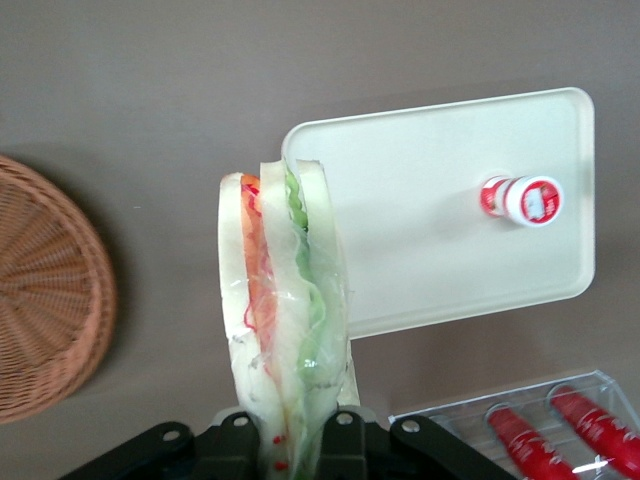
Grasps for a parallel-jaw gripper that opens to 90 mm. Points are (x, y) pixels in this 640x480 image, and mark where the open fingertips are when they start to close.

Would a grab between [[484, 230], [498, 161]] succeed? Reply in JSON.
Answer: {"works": false, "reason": "misses"}

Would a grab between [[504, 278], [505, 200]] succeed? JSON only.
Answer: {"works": false, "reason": "finger_hits_object"}

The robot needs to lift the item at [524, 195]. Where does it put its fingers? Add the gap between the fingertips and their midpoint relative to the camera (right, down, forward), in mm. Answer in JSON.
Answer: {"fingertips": [[517, 233], [531, 166]], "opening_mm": 74, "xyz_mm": [218, -49, 419]}

